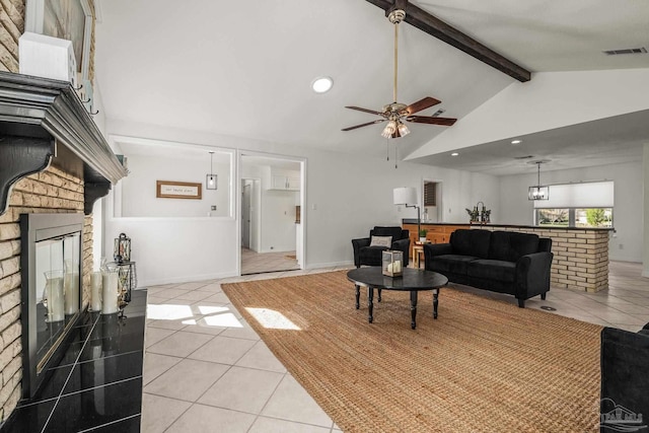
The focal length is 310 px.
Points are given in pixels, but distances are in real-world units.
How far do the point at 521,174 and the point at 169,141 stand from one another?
31.0 feet

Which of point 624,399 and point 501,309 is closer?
point 624,399

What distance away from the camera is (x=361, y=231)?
649 centimetres

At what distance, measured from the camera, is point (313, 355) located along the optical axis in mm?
2258

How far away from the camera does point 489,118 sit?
524cm

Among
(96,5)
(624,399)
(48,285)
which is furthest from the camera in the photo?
(96,5)

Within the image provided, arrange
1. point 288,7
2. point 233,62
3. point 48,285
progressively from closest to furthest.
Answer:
point 48,285, point 288,7, point 233,62

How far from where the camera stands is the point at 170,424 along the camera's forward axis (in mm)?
1512

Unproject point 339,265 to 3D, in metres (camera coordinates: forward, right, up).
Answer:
(6.11, 0.29, -0.97)

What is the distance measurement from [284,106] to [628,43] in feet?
12.7

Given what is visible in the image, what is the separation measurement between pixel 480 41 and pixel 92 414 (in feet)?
15.6

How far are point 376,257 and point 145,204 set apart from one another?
4862mm

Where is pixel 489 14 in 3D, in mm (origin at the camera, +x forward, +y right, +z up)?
(3123, 1679, 2056)

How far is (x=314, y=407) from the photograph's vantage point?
167 cm

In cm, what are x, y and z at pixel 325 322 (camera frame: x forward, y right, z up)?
(291, 0, -101)

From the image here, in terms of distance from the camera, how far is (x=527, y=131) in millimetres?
4699

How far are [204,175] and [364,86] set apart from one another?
433cm

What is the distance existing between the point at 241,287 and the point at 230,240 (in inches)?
41.6

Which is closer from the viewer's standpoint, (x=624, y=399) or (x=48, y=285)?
(x=624, y=399)

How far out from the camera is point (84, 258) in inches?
97.1

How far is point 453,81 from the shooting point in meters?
4.59

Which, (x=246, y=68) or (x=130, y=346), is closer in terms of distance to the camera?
(x=130, y=346)

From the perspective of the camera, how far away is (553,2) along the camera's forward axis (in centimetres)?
268
